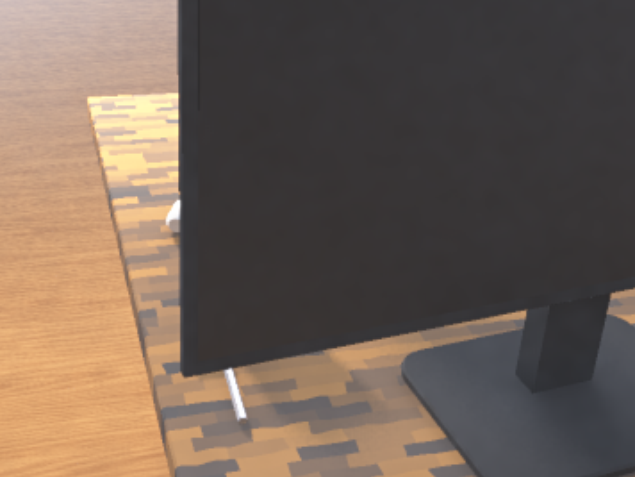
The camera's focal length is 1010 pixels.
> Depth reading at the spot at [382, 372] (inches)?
approx. 31.9 inches
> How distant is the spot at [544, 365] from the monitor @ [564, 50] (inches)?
approx. 10.2 inches
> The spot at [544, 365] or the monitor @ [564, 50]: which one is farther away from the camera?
the spot at [544, 365]
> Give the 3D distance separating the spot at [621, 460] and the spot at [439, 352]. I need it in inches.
approx. 6.5 inches
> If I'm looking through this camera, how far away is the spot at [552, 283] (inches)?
approx. 28.2 inches
